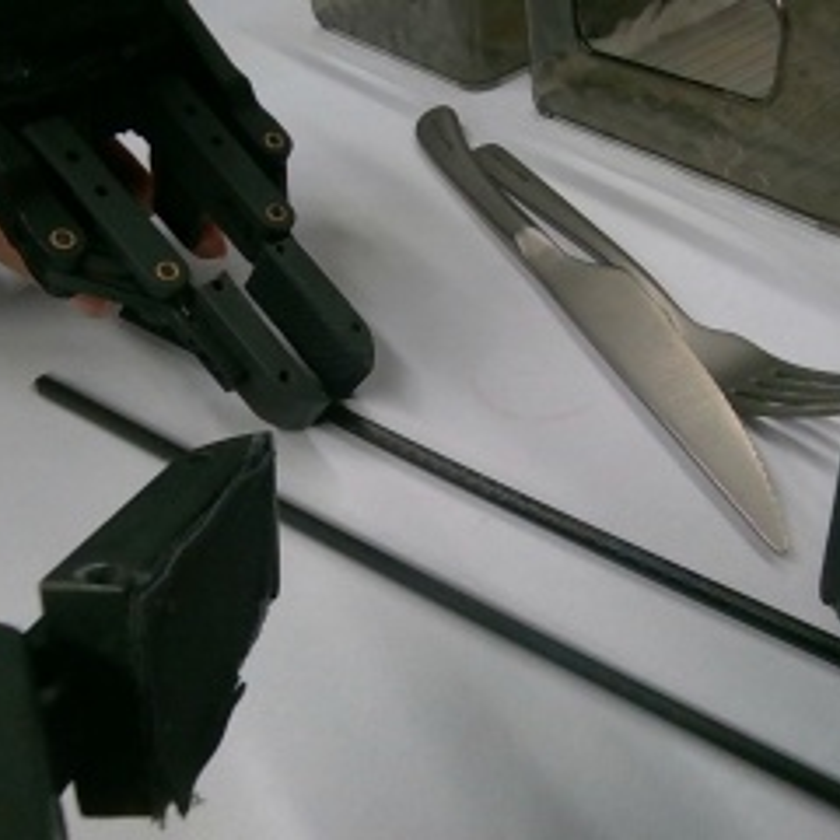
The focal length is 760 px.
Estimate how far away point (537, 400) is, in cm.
19.7
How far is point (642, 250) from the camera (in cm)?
23.4
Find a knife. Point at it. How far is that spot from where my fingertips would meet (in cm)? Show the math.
Where the fingertips would meet: at (535, 464), depth ~ 11.2 cm
Knife: at (607, 302), depth ~ 21.1 cm
Ahead = object depth - fingertip depth = 21.1 - 11.2 = 9.9 cm
Right of the fingertips ~ 2.8 cm
Down from the fingertips ~ -3.9 cm
Straight-line distance = sqrt(ahead**2 + right**2 + down**2) = sqrt(9.9**2 + 2.8**2 + (-3.9)**2) = 11.0 cm
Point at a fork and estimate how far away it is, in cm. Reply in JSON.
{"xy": [771, 390], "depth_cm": 18.2}
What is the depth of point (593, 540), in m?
0.164
